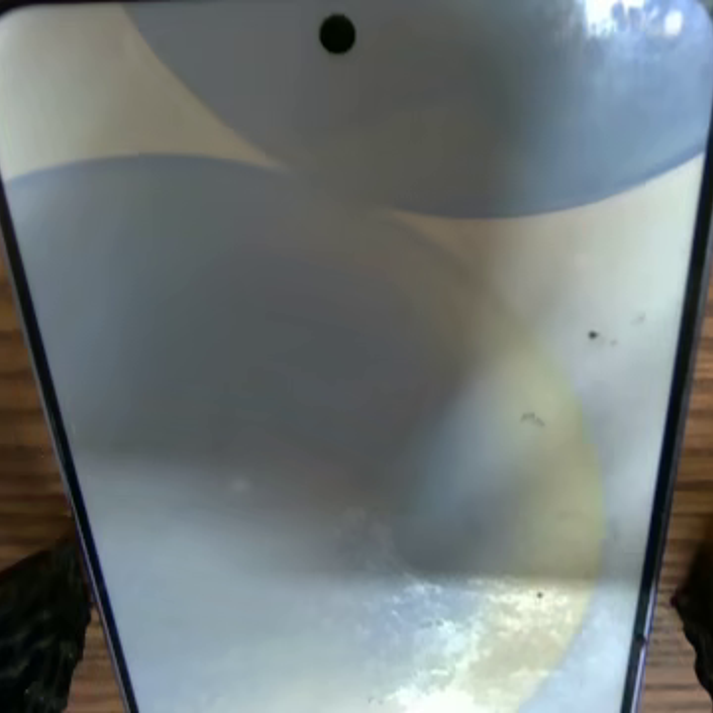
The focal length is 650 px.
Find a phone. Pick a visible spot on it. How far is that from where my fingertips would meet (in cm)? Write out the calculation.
Where the fingertips would meet: pixel (387, 585), depth ≈ 9.5 cm
Phone: pixel (355, 204), depth ≈ 7.3 cm
Forward = object depth - fingertip depth = 7.3 - 9.5 = -2.2 cm
Right of the fingertips ≈ -0.3 cm
Down from the fingertips ≈ -5.1 cm
Distance = sqrt(forward^2 + right^2 + down^2) = sqrt((-2.2)^2 + (-0.3)^2 + (-5.1)^2) = 5.6 cm
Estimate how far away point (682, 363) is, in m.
0.08
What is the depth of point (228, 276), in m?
0.08
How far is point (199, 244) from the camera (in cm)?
7.6
